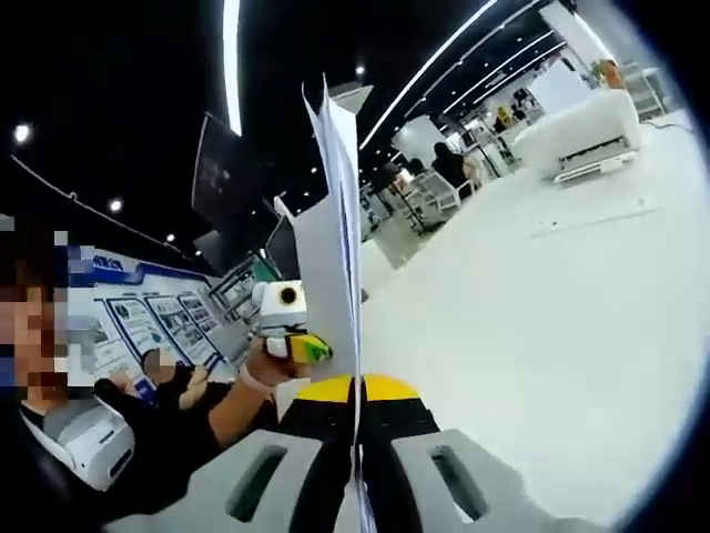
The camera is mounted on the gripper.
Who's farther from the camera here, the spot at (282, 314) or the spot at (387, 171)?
the spot at (387, 171)
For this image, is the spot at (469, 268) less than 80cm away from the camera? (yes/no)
yes
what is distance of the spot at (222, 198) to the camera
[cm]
approximately 84.0cm
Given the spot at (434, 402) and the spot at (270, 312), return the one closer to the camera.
the spot at (434, 402)
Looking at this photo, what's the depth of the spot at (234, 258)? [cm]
approximately 155.4cm
